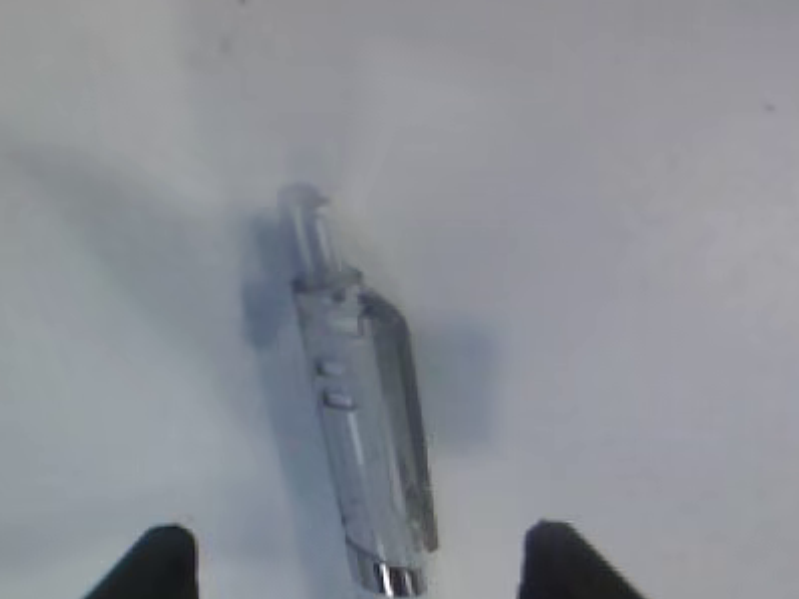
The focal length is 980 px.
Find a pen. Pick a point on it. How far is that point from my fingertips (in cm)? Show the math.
Where the fingertips would meet: pixel (360, 595), depth ≈ 12.0 cm
Pen: pixel (356, 338), depth ≈ 14.3 cm
Ahead = object depth - fingertip depth = 14.3 - 12.0 = 2.3 cm
Right of the fingertips ≈ 0.0 cm
Down from the fingertips ≈ -3.1 cm
Distance = sqrt(ahead^2 + right^2 + down^2) = sqrt(2.3^2 + 0.0^2 + (-3.1)^2) = 3.9 cm
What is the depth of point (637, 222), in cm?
14.6
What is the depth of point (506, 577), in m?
0.163
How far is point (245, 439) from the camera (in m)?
0.155
